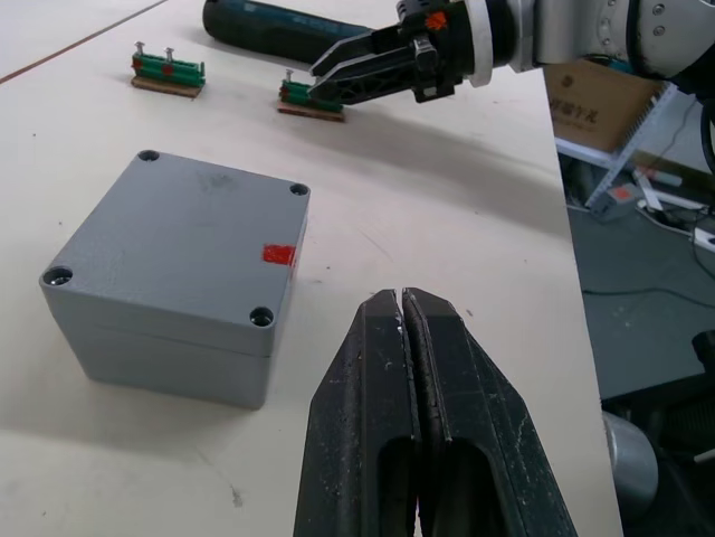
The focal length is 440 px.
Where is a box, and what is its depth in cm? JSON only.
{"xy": [168, 290], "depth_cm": 13.4}
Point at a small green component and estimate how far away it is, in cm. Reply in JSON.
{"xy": [168, 69], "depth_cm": 30.0}
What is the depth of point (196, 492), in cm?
14.5
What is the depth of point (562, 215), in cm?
31.8
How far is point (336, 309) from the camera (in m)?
0.21
